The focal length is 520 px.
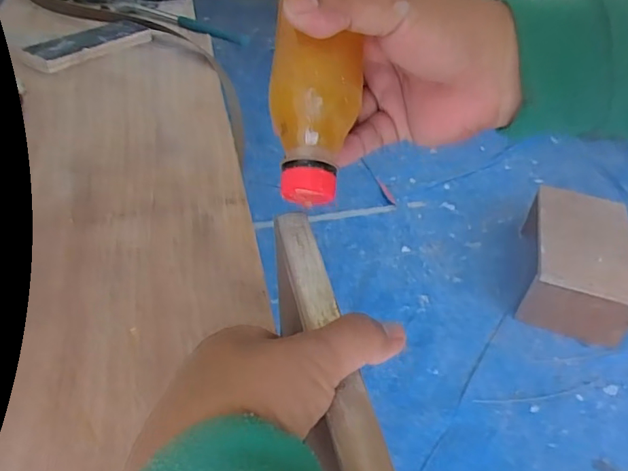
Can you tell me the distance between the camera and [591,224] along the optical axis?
4.168ft

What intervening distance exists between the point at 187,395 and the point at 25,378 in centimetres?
21.9

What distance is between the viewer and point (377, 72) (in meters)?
0.321

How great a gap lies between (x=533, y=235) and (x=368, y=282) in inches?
20.88

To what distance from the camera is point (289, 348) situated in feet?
0.671

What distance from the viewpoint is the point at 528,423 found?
1.058 metres

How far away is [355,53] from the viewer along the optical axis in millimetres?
284

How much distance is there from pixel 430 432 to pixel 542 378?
311 mm

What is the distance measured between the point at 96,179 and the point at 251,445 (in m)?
0.410

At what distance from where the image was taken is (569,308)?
1190 mm

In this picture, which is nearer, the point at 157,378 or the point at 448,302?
the point at 157,378

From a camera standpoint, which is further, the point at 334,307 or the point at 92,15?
the point at 92,15

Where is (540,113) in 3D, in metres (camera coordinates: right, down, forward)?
(0.122, -0.066, 0.280)

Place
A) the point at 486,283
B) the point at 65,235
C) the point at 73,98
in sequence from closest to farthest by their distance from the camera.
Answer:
the point at 65,235 < the point at 73,98 < the point at 486,283

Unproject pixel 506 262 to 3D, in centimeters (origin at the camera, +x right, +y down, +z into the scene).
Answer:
(53.5, 7.4, 144.2)

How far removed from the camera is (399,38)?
10.57 inches

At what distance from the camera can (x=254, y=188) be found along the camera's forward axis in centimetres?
159.7

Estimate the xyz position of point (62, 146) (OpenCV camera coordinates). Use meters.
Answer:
(-0.262, -0.093, 0.542)

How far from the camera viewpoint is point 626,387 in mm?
1142

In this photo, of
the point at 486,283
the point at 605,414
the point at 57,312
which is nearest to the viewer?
the point at 57,312

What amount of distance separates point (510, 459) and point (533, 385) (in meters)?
0.198

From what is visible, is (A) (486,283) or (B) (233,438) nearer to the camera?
(B) (233,438)

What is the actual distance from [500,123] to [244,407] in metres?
0.215
